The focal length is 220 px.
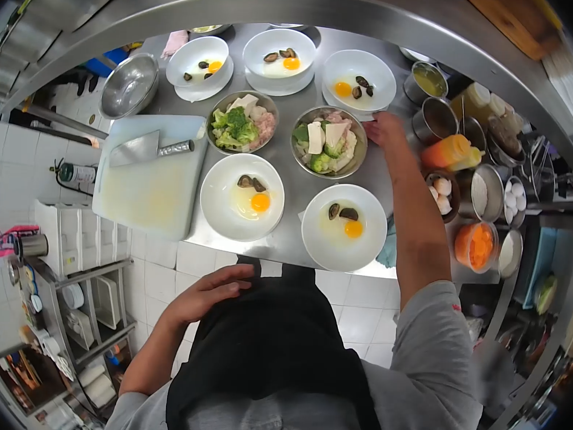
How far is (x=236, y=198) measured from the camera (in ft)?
1.727

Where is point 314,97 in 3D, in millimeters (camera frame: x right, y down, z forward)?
(79, -313, 537)

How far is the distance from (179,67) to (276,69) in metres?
0.294

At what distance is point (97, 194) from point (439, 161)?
0.988 meters

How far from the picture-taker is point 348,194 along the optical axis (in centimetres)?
51.1

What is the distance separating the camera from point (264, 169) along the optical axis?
1.743 feet

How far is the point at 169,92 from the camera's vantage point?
536 millimetres

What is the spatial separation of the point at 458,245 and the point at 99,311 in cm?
210.4

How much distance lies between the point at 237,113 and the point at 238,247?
1.086 ft

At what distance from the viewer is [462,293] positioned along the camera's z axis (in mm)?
746

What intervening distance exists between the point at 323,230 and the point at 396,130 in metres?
0.274

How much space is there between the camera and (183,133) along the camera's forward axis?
51.8 cm

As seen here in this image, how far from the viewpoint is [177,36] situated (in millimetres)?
529

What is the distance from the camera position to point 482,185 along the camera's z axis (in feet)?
1.544

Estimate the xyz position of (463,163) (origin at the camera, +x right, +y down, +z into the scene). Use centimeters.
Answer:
(42.3, -11.7, 39.7)

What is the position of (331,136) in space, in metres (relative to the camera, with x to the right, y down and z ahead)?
(0.096, -0.162, 0.440)

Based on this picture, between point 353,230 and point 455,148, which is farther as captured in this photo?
point 353,230

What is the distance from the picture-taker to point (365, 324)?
4.318ft

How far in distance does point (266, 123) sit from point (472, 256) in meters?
0.650
